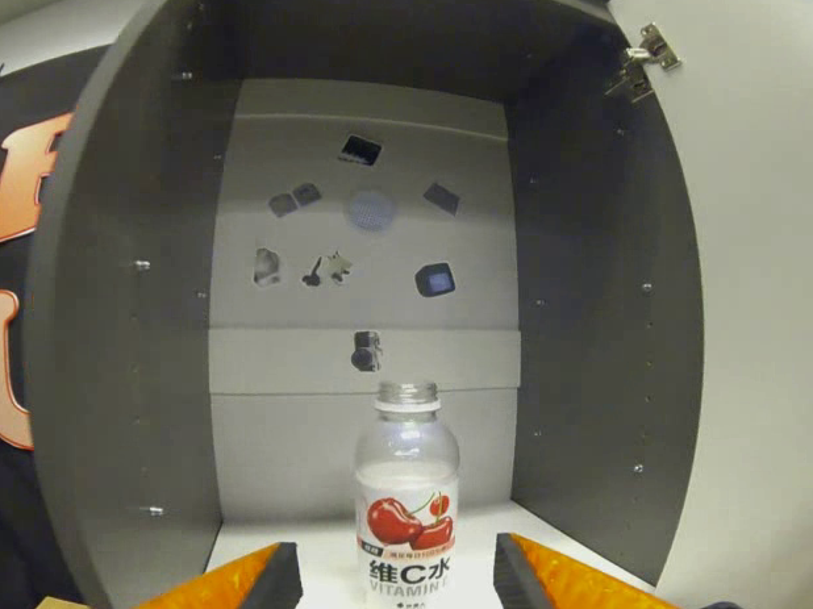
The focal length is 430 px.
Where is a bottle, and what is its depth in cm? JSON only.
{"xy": [407, 464], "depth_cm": 22.1}
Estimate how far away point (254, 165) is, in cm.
41.7
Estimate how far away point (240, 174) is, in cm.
41.3
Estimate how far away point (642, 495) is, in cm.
27.8
